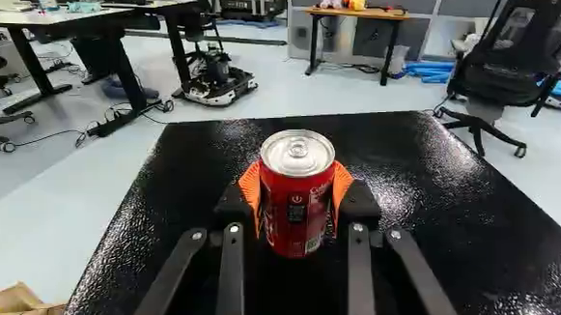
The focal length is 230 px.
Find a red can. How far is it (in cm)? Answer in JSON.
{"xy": [297, 158], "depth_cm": 16.2}
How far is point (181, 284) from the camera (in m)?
0.10
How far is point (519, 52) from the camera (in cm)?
127.5
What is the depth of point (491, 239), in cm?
22.5
